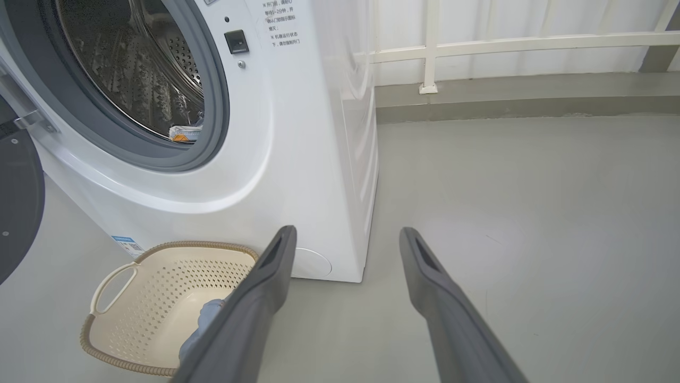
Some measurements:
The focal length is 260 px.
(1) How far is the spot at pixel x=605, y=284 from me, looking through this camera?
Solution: Somewhere near 44.9 cm.
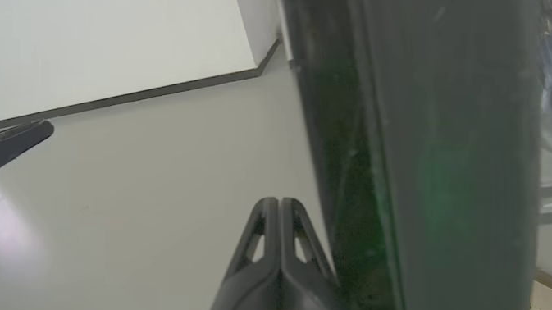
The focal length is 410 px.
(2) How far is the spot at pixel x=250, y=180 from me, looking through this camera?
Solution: Somewhere near 100.2 cm.
